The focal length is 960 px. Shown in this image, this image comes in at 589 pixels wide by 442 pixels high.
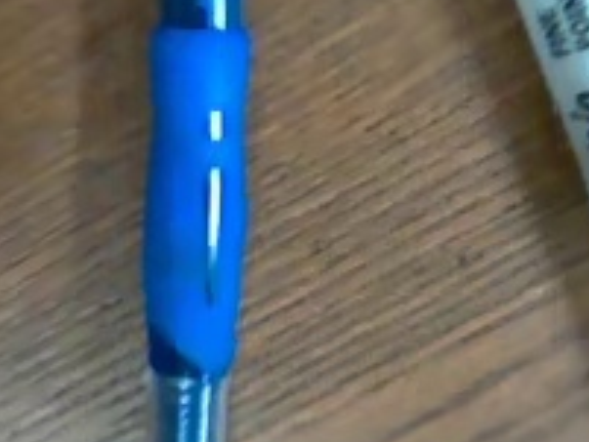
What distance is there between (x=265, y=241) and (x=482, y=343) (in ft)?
0.10

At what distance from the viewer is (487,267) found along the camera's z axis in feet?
0.40

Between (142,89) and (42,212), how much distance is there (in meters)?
0.02

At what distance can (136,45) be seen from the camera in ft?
0.36

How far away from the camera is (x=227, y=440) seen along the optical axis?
4.92 inches

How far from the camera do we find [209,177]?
0.10 metres

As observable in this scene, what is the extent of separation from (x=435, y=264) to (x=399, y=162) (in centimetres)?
1.4

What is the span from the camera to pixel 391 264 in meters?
0.12

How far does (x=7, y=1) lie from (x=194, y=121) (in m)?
0.03

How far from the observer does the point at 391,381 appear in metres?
0.13

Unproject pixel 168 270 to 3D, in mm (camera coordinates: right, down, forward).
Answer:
(-15, 6, 109)

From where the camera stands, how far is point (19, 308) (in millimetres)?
119

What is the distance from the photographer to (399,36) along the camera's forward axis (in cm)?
11.2

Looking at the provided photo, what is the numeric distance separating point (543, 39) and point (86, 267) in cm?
6.0

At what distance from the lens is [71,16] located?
109 millimetres

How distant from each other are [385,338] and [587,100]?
0.04 meters

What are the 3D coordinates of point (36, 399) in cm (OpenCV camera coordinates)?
(-3.5, 2.4, 12.3)

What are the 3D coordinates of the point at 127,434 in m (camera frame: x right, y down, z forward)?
(-0.023, 0.029, 0.126)
